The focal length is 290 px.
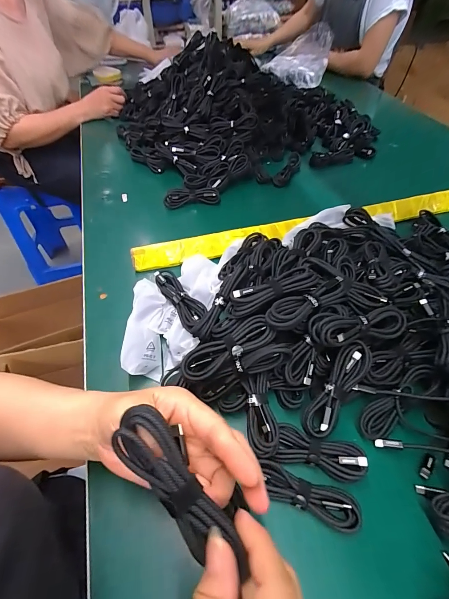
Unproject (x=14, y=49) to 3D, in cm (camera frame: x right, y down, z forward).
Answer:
(-53.4, -63.4, 74.1)

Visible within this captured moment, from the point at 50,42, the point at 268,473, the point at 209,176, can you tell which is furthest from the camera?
the point at 50,42

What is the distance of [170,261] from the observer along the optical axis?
1.600 ft

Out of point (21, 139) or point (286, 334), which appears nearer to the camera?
point (286, 334)

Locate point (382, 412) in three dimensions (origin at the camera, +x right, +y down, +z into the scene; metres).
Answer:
(0.179, 0.128, 0.330)

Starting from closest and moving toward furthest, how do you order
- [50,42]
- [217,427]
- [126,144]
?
[217,427] < [126,144] < [50,42]

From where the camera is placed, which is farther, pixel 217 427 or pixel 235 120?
pixel 235 120

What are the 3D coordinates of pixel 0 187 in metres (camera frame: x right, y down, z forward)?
(-0.768, -0.383, 1.001)

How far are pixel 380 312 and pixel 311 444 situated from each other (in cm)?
16.4

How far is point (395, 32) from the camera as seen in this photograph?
98.6 centimetres

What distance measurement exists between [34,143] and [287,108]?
700mm

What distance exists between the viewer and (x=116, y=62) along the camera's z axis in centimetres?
113.7

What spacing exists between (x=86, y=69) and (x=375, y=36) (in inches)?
41.79

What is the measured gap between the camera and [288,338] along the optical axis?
35.0 centimetres

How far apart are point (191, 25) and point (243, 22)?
11.00 inches

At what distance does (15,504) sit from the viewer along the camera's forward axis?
21.3cm

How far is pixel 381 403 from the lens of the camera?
13.01 inches

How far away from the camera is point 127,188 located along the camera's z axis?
2.086 ft

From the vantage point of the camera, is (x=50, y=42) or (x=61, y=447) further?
(x=50, y=42)

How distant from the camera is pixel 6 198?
1045 millimetres

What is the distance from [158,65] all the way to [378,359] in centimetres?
120.5

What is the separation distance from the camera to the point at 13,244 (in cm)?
240.3

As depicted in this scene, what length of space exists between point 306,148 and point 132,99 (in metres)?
0.53
